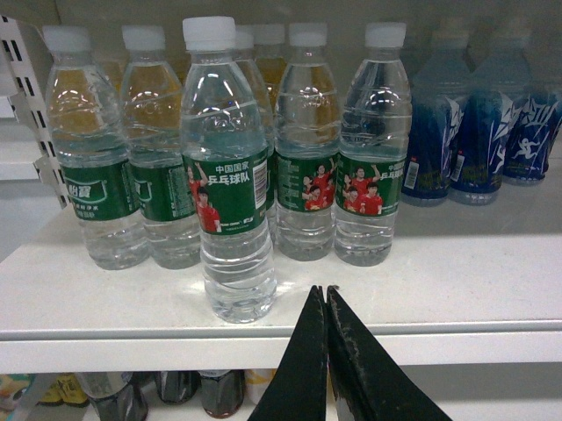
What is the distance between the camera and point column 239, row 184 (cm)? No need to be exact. Somewhere near 23cm.
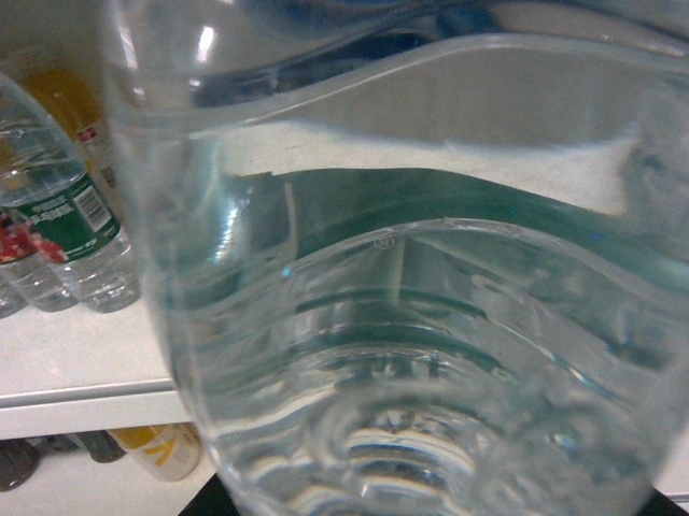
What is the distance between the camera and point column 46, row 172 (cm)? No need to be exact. Somewhere near 29cm.
